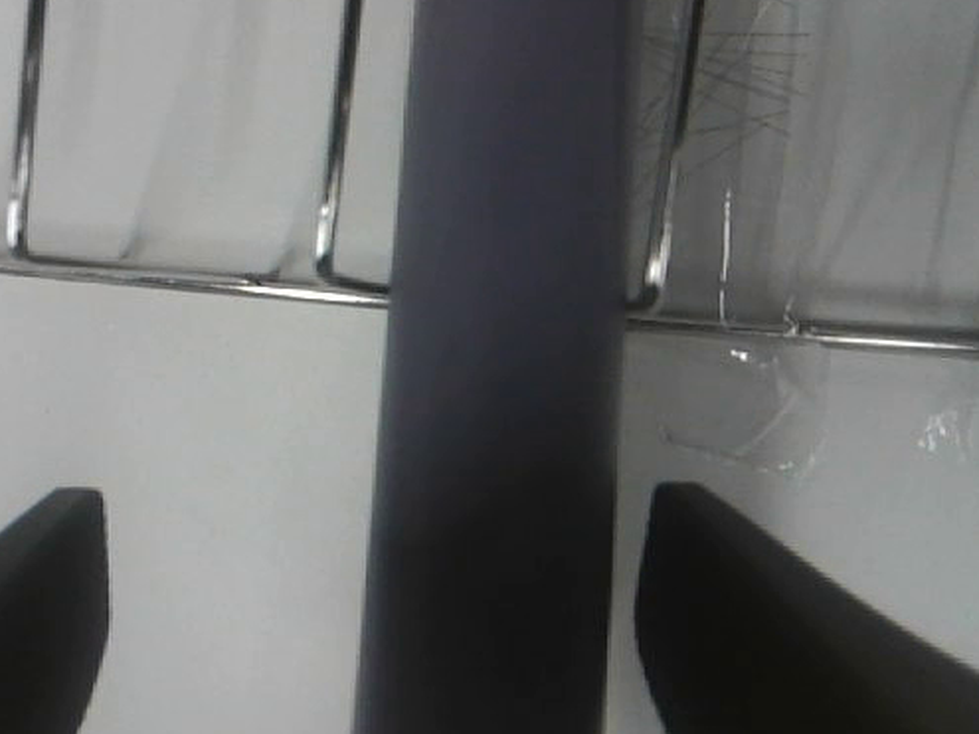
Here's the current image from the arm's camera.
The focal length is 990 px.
how far r the fingers from the brush at (511, 256)
Tell me briefly.
=> Measured from the fingertips, the brush at (511, 256) is 0.041 m away.
